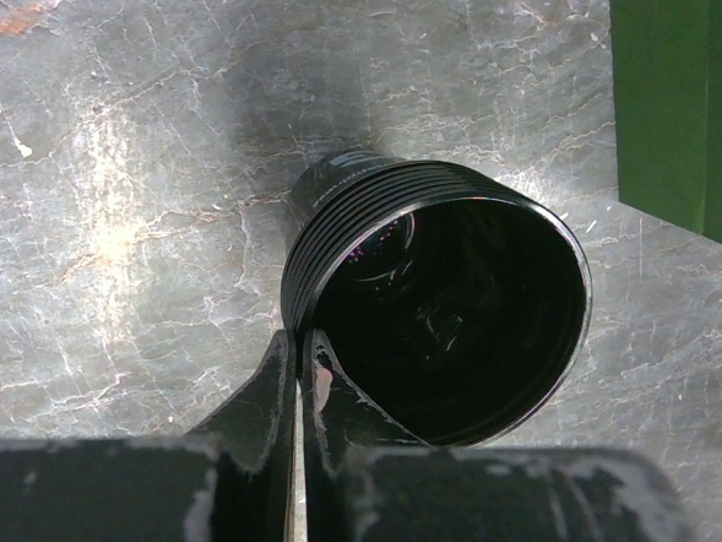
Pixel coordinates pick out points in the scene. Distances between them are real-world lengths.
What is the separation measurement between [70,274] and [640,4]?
0.934 feet

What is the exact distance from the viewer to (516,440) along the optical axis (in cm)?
36.3

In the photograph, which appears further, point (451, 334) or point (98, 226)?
point (98, 226)

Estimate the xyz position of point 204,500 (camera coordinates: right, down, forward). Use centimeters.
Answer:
(-1.0, 1.4, 3.2)

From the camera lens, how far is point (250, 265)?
0.860ft

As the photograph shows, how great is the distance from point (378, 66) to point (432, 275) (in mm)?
99

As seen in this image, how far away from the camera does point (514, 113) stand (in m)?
0.270

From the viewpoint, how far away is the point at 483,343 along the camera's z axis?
0.191m

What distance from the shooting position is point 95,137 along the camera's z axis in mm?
219

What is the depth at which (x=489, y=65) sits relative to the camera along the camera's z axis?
0.257m

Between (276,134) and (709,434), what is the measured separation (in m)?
0.387

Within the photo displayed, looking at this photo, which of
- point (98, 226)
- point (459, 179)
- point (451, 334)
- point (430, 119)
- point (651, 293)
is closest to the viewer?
point (459, 179)

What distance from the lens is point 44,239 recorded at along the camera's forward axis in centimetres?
22.9

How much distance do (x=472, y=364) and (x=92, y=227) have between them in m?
0.176

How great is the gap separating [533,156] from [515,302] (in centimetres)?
12.3

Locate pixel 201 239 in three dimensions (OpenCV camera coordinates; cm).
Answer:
(-7.7, -1.5, 25.0)

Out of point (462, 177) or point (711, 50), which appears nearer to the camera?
point (462, 177)

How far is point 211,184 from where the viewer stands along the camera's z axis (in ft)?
0.792

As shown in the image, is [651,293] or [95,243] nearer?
[95,243]

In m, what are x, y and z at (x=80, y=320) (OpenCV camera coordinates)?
(-0.139, 0.025, 0.248)

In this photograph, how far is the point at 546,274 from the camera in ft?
0.572

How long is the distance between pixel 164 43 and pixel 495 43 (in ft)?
0.490

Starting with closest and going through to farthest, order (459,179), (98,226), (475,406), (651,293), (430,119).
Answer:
(459,179) < (475,406) < (98,226) < (430,119) < (651,293)
